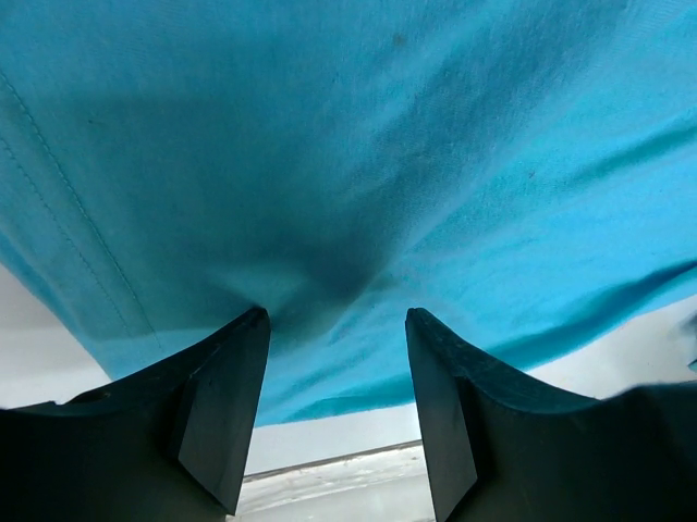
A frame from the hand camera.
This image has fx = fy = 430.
Question: What distance lies between the turquoise cloth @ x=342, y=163 and the tips of the gripper? (in cm) Round it. Just the number.
Answer: 6

